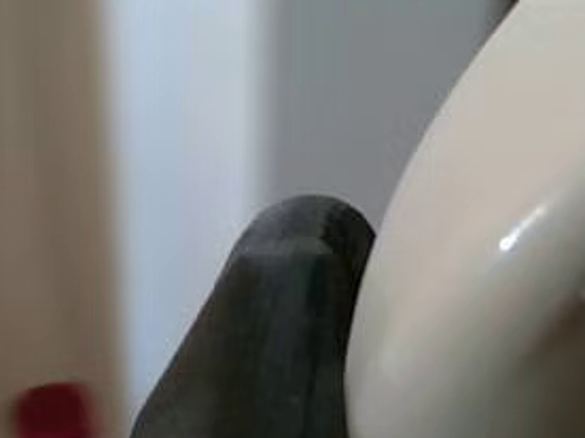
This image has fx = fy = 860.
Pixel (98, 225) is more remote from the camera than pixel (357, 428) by 87.9 centimeters.
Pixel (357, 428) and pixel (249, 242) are 2.6 centimeters apart.
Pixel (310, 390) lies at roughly 6.0 centimeters from the camera.
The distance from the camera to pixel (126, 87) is 80.4 centimeters.
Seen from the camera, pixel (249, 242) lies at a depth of 8.0 centimeters.
